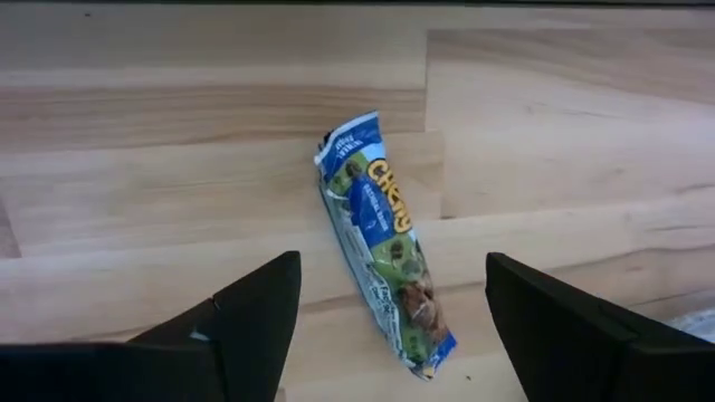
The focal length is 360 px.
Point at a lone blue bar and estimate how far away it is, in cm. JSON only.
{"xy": [384, 237], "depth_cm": 15.2}
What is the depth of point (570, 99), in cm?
17.5
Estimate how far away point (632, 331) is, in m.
0.061
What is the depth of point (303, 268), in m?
0.176
